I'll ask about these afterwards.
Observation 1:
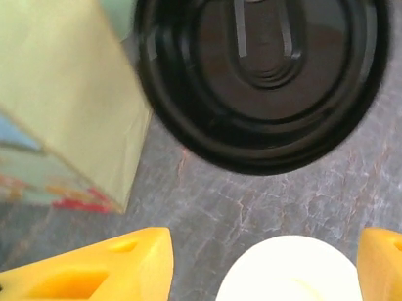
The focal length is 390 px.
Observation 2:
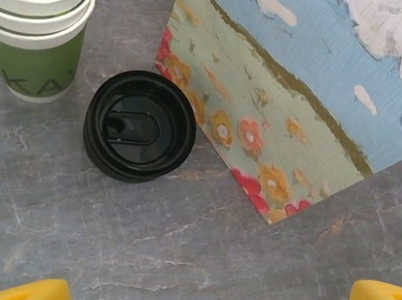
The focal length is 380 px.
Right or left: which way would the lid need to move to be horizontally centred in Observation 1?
Left.

